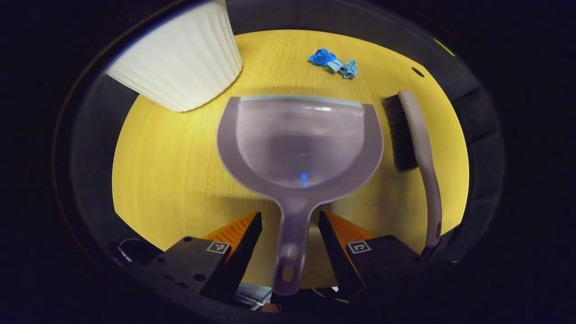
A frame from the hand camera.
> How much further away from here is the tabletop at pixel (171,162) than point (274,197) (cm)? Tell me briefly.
Estimated 4.7 cm.
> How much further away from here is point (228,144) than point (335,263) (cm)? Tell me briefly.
Estimated 8.5 cm.
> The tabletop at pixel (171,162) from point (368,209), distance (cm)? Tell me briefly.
~32.0 cm
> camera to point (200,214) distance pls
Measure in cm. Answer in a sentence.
It's about 17.2 cm away.
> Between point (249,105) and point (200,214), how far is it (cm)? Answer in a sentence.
It comes to 19.0 cm.
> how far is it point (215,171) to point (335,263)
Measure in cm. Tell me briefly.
Best guess: 18.6 cm.
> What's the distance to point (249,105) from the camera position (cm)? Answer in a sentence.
It's 17.5 cm away.
